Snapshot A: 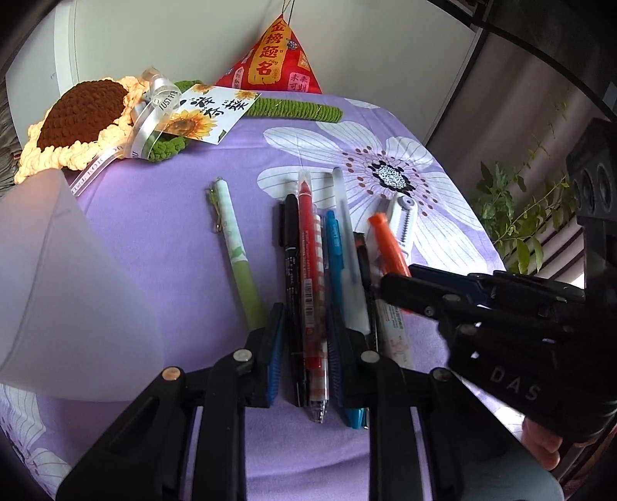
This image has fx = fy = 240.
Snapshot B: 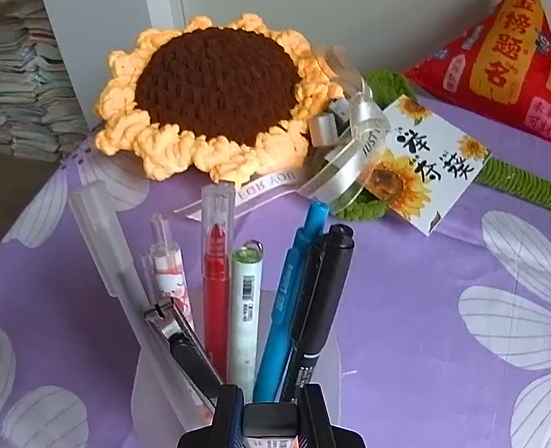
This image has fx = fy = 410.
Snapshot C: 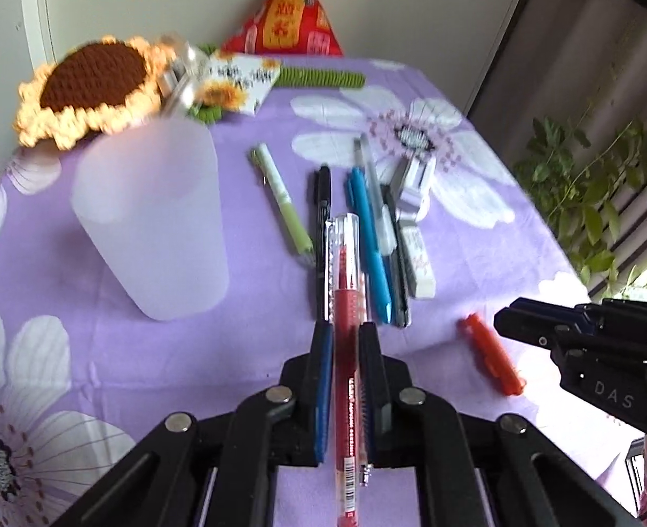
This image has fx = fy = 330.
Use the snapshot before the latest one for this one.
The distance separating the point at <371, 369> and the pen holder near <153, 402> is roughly 13.7 centimeters.
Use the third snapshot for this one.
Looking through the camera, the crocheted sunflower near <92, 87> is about 22.3 centimeters away.
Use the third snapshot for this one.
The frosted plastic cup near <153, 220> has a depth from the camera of 11.6 centimeters.
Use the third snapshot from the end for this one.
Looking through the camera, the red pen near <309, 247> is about 14.3 centimeters away.
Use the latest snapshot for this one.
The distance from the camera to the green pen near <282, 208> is 24.0 centimeters.
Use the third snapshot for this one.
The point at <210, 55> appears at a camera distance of 31.6 centimeters.
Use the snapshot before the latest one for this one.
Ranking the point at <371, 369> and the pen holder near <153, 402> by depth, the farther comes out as the point at <371, 369>.
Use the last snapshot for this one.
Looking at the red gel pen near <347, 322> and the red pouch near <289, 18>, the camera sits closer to the red gel pen.
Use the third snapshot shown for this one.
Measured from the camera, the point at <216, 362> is 17.7 centimeters away.
